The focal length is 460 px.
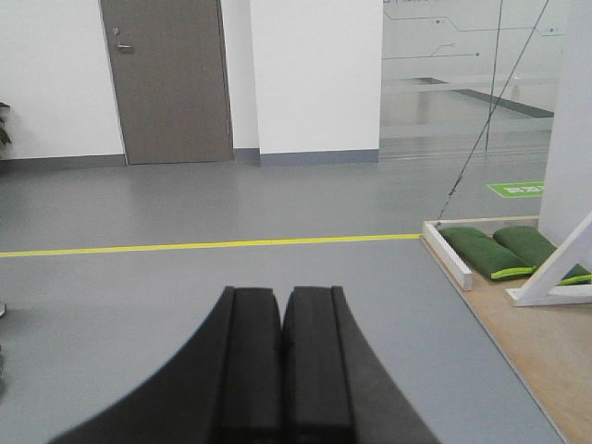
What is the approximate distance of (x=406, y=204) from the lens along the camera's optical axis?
2766mm

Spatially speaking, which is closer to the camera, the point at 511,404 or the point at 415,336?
the point at 511,404

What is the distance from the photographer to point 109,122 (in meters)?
3.827

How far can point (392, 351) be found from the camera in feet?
4.956

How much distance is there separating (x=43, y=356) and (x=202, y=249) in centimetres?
88.9

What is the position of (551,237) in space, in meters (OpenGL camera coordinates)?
(1.227, -0.167, -2.122)

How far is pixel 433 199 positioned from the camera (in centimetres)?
283.3

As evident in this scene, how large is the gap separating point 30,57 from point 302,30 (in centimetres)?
215.3

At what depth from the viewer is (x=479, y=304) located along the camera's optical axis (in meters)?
1.720

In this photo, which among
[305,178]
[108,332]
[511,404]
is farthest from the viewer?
[305,178]

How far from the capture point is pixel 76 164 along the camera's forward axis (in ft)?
12.941

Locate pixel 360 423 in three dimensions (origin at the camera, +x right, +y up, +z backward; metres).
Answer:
(0.013, -0.037, -0.077)

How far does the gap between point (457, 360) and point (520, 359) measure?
0.612 ft

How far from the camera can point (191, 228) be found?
259.2 centimetres

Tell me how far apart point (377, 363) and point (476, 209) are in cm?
281.1

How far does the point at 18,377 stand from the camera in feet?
4.845

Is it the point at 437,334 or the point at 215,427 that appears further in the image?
the point at 437,334

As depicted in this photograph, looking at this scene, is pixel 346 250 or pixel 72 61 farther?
pixel 72 61

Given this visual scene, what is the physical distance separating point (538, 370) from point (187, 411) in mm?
1592

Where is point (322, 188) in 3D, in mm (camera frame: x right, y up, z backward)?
(256, 88, -3125)

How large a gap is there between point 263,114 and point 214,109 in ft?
1.551

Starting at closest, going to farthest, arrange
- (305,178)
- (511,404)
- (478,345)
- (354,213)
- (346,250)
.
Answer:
(511,404)
(478,345)
(346,250)
(354,213)
(305,178)

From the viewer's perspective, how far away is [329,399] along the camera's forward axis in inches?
3.26
